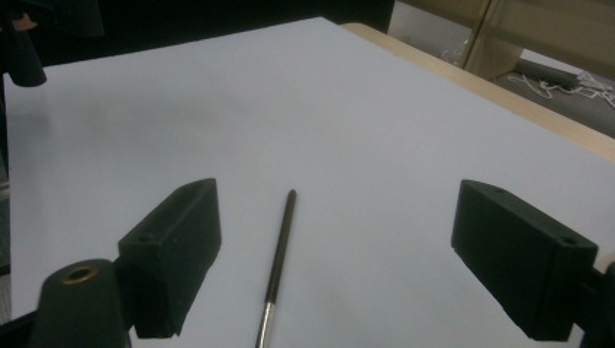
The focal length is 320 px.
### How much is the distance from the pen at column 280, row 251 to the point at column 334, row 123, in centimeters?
17.2 centimeters

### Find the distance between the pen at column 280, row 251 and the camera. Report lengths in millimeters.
231 millimeters

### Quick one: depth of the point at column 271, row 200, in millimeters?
269 millimeters

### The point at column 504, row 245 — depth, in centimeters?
7.6 centimeters

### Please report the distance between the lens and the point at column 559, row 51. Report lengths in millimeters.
1336 millimeters

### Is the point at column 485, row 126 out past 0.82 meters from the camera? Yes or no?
No

